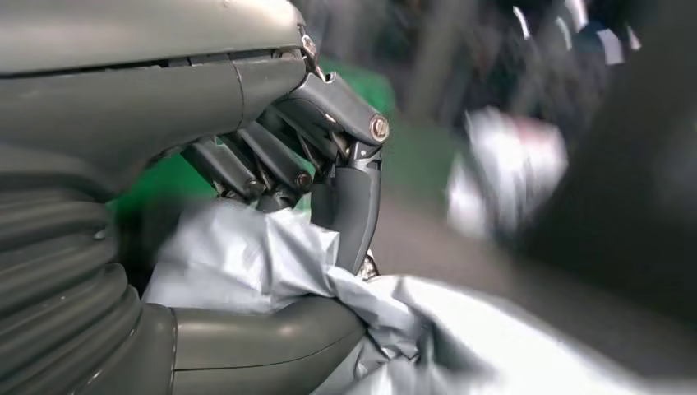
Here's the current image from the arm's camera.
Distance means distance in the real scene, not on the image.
The segment joining the spot at (547, 280) and the spot at (556, 287) has a length of 0.8 cm.
In this image, the depth of the spot at (672, 322) is roughly 24.1 cm.
The camera is separated from the spot at (547, 280) by 27.7 cm.
The depth of the spot at (556, 287) is 27.3 cm.
Straight-line distance, the spot at (672, 322) to the spot at (631, 300): 2.6 cm.
From the viewpoint of this photo, the spot at (631, 300) is 25.0 cm away.
The camera sees the spot at (679, 349) at a depth of 24.2 cm.
The scene depth at the spot at (679, 306) is 23.7 cm.
